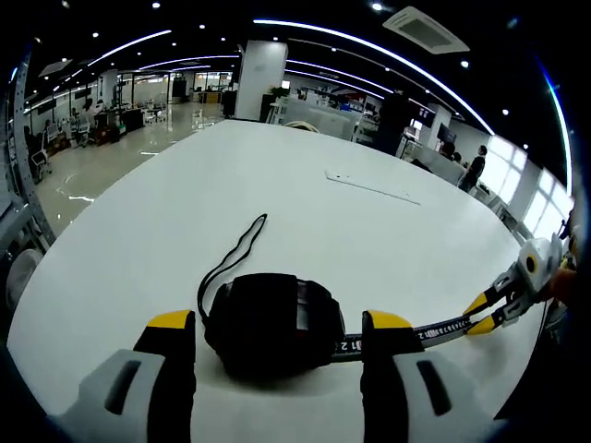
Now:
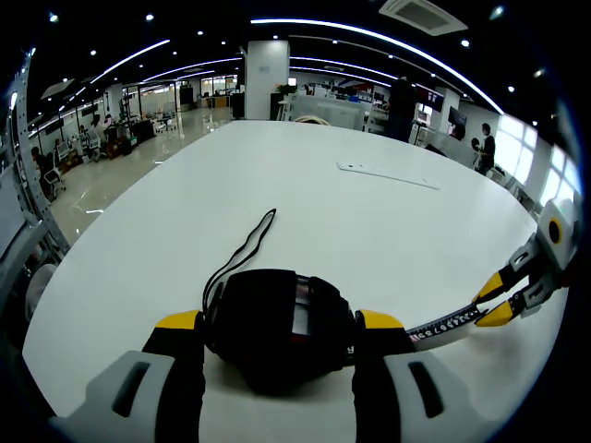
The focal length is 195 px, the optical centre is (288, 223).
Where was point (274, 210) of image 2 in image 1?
[265, 215]
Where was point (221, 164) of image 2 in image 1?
[212, 163]
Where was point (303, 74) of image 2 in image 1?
[297, 78]
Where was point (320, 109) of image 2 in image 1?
[311, 115]
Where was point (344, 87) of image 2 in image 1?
[337, 94]
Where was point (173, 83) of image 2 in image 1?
[167, 74]
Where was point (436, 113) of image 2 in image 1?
[425, 129]
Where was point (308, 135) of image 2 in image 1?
[299, 141]
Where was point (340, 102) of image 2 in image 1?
[331, 110]
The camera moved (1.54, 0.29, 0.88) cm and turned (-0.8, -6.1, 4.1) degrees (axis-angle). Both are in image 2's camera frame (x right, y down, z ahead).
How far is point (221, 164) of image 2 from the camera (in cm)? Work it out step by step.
Match in image 1: (212, 163)
Lens distortion: too large to triangulate
Depth by eye ≈ 40.2 cm
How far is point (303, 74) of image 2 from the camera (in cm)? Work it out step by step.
Match in image 1: (297, 78)
Lens distortion: too large to triangulate
Depth by eye ≈ 474.4 cm
